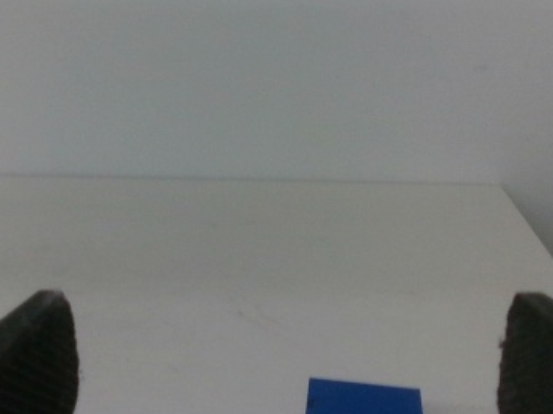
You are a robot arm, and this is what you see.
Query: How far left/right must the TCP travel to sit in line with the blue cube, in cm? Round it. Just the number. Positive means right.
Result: +5
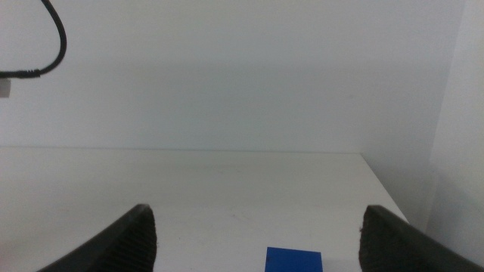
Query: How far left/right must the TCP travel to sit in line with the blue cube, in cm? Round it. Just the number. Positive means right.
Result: +4
